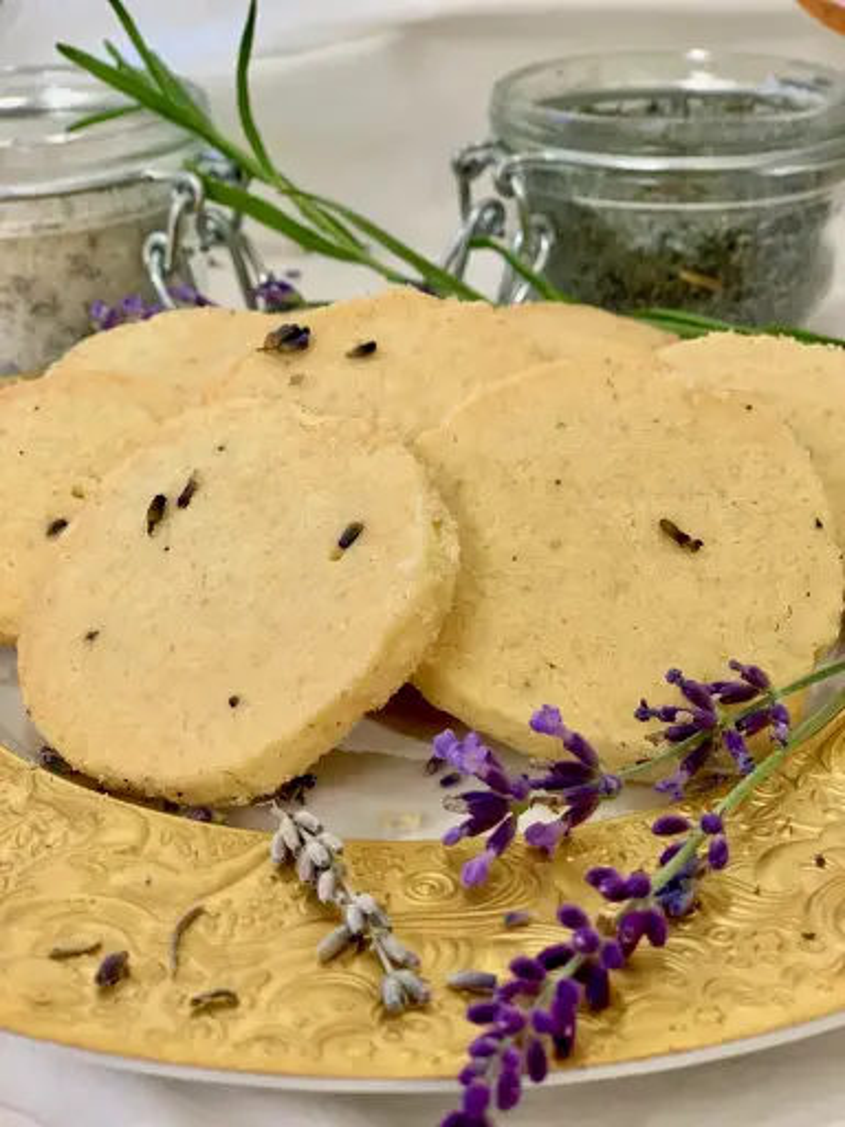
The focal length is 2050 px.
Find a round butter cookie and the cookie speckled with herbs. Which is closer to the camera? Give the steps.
Round butter cookie: at (236, 604), depth ~ 28.6 cm
Cookie speckled with herbs: at (408, 355), depth ~ 32.2 cm
Depths: 28.6 < 32.2
Answer: round butter cookie
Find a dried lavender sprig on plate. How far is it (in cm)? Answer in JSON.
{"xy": [350, 907], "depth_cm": 24.9}
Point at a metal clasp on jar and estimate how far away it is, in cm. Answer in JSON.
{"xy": [496, 219], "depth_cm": 43.5}
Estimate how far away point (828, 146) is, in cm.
41.3
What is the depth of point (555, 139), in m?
0.417
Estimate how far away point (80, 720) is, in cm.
28.4
